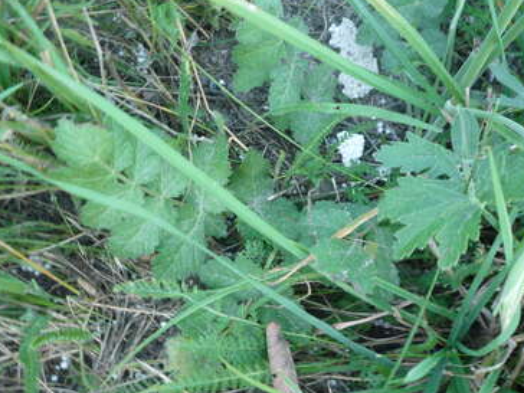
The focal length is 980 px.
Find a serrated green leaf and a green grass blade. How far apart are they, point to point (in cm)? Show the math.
Serrated green leaf: at (432, 218), depth ≈ 54.0 cm
Green grass blade: at (205, 249), depth ≈ 61.9 cm
Difference across the image ≈ 13.0 cm
Depth difference = 61.9 - 54.0 = 7.9 cm
Distance = sqrt(difference across the image^2 + depth difference^2) = sqrt(13.0^2 + 7.9^2) = 15.2 cm
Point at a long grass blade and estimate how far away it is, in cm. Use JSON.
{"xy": [410, 38], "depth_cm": 58.2}
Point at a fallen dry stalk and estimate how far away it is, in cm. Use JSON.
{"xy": [281, 377], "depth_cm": 64.5}
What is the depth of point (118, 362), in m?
0.69
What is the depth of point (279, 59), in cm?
67.2
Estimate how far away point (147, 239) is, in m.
0.63
